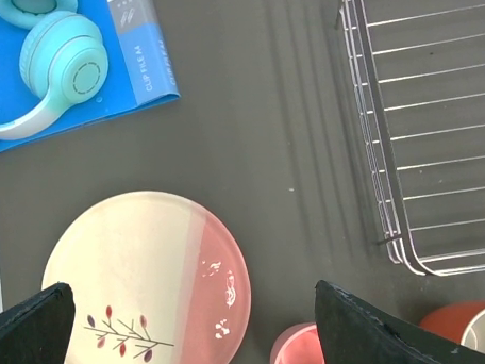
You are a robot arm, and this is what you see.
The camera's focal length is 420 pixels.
Which direction, left or right, would you tug the cream-and-pink plate seen at <152, 265> to get it nearer the middle of the image?
[1] right
[2] left
[1] right
For the part of the cream-and-pink plate seen at <152, 265> to be kept by the crop, which half of the frame should be trimmed off, left or right?
[1] left
[2] right
[2] right
Should a planner that only sees the right half of the picture be able to grasp the dish rack seen at <435, 49>?
[1] no
[2] yes
[2] yes
